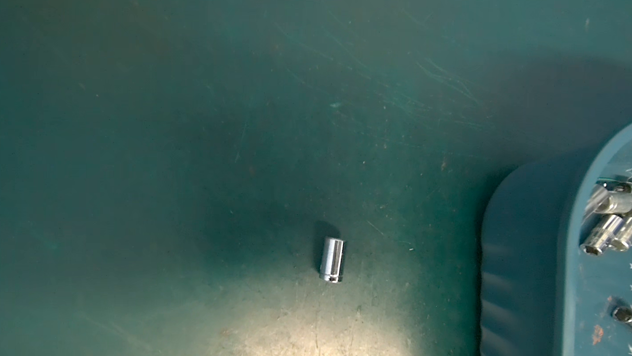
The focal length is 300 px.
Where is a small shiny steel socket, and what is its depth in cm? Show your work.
Position in the image: (334, 244)
Endpoints: (331, 282), (333, 238)
Span in pixels = √((333 − 331)² + (282 − 238)²) = 44 px
True span ≈ 2.1 cm
Depth = focal length × true span / span in pixels = 300 × 2.1 / 44 = 14.3 cm
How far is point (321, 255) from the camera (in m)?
0.157
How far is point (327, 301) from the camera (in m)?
0.160
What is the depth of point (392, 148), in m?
0.161
